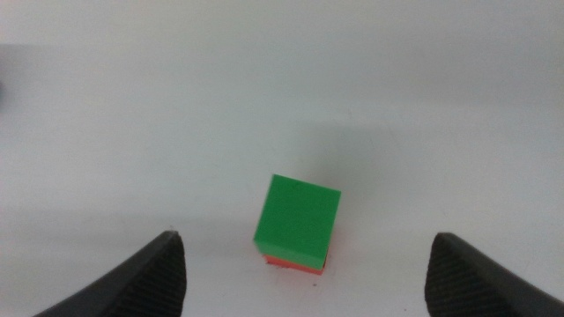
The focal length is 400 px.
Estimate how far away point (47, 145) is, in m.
0.41
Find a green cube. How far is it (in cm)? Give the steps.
Position in the image: (298, 219)
Edge pixels: (260, 216), (331, 232)
Apparent size = sqrt((331 - 260)**2 + (232 - 216)**2) = 73 px
Real size ~ 5.1 cm
Distance from the camera = focal length * real size / apparent size = 400 * 5.1 / 73 = 27.9 cm
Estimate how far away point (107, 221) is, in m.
0.38
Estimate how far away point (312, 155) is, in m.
0.40
